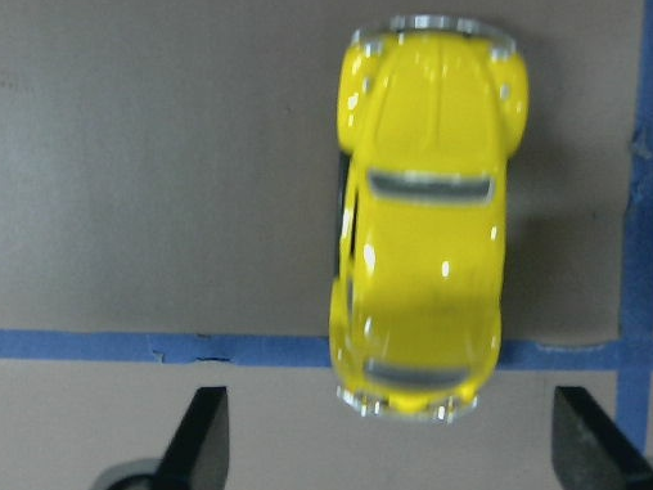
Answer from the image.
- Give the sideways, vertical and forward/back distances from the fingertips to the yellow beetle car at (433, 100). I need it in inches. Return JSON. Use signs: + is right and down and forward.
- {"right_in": 0.4, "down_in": -3.2, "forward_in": -0.5}
